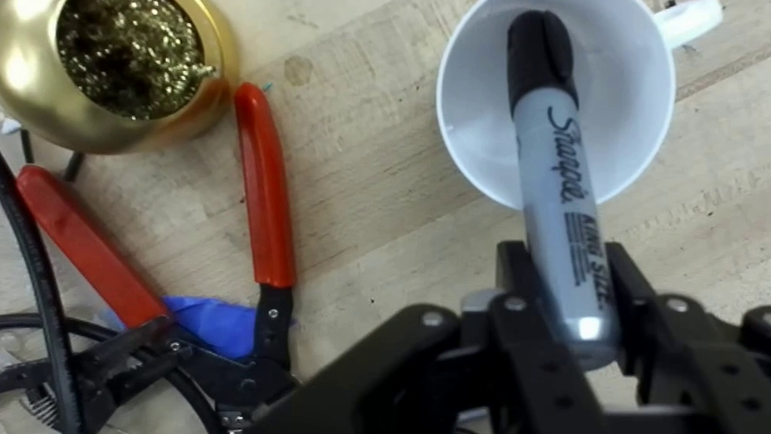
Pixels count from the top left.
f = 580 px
From the image, the width of the marker at pixel [562, 166] is estimated at 2.0 cm.
Measured from the camera, the gold tip-cleaner ball at pixel [31, 55] is 17.2 cm away.
The distance separating the gold tip-cleaner ball at pixel [31, 55] and the white cup at pixel [628, 87] is roughly 18.5 cm.
